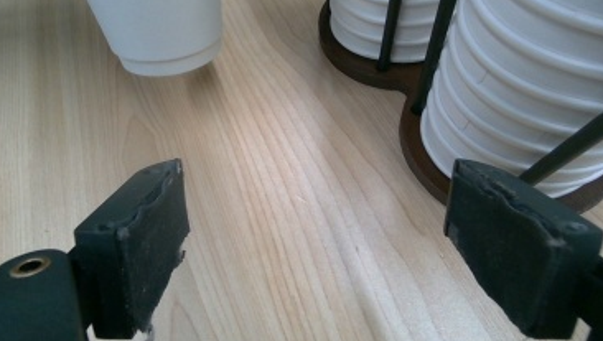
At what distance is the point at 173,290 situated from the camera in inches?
7.09

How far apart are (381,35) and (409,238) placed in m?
0.114

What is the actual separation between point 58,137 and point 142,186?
20.1 cm

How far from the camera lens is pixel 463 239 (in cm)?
9.1

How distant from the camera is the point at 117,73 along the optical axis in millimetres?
256

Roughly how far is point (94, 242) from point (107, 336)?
2.0 cm

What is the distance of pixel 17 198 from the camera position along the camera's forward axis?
0.213 m

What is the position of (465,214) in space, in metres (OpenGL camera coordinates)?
(0.040, -0.011, -0.090)

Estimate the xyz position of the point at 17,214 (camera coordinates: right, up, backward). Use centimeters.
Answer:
(-17.0, -2.7, -20.7)

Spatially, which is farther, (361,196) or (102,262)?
(361,196)

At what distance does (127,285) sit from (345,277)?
12.8cm

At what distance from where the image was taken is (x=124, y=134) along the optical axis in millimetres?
229

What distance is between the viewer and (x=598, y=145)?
129 millimetres

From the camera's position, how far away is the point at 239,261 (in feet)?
0.607

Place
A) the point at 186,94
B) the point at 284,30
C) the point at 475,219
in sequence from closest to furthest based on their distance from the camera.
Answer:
the point at 475,219 < the point at 186,94 < the point at 284,30

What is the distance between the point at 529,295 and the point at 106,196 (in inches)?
8.33

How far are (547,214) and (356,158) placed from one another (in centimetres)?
14.0

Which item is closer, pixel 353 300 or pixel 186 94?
pixel 353 300

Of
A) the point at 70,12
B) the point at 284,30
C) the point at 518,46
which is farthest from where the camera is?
the point at 70,12

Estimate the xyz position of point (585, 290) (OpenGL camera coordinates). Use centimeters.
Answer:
(5.0, -2.1, -6.5)

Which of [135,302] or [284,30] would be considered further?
[284,30]

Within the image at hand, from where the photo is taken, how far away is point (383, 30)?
0.661 feet

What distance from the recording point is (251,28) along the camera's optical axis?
0.266 meters
